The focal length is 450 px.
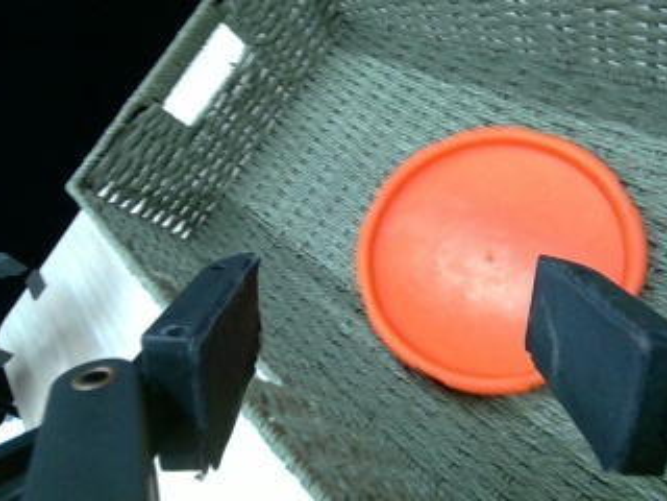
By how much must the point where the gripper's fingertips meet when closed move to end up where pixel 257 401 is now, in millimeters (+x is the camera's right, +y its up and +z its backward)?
(-42, -50, -64)

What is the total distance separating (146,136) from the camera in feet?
1.131

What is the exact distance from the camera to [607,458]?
0.073 metres

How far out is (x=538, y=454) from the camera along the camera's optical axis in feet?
0.702

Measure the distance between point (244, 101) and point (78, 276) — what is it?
0.295 meters

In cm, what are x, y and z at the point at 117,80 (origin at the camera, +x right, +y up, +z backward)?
(-31.4, 24.8, -66.7)

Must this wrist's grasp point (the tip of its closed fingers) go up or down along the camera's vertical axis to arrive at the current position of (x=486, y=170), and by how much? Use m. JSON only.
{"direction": "up", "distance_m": 0.057}

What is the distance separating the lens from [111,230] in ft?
0.926

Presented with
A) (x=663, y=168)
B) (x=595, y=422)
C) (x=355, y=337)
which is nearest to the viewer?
(x=595, y=422)

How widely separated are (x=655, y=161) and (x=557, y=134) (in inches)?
2.15

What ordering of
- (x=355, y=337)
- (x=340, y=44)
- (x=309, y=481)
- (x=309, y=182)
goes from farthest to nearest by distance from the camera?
(x=340, y=44) > (x=309, y=182) > (x=355, y=337) > (x=309, y=481)

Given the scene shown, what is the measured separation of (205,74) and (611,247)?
0.453 meters

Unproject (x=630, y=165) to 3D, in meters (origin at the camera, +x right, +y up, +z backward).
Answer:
(0.161, 0.046, -0.238)

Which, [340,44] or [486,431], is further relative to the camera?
[340,44]

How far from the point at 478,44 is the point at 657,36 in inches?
4.68

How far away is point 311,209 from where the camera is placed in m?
0.352

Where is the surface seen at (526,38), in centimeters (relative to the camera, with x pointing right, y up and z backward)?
(12.1, 13.3, -27.9)

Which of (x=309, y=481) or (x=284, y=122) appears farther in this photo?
(x=284, y=122)

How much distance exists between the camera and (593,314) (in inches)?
3.03

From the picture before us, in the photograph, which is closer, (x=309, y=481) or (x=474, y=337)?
(x=309, y=481)

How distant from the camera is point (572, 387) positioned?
0.273 feet

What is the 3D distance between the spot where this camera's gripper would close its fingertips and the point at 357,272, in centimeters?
19.7

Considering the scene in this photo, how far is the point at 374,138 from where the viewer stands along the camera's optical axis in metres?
0.344

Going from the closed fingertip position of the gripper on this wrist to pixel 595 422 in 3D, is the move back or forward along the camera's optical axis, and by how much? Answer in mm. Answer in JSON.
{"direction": "back", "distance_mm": 36}

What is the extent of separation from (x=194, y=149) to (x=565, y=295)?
34.0 cm

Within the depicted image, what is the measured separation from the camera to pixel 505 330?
236 mm

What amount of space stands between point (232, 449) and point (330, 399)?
113mm
